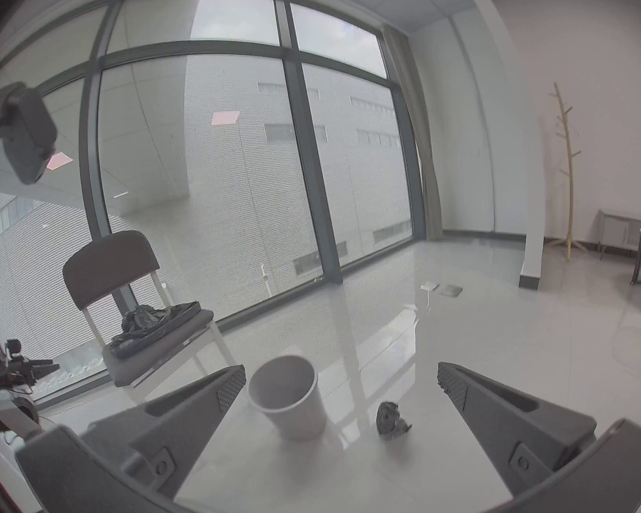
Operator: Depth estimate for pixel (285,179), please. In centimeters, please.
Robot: 155.6 cm
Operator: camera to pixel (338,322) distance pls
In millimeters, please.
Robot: 1188 mm
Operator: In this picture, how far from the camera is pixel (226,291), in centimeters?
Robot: 139.7 cm
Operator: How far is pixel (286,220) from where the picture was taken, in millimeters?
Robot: 1598 mm
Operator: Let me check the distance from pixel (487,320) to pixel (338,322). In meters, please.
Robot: 0.850 m
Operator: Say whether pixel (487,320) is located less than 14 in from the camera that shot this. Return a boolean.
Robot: False
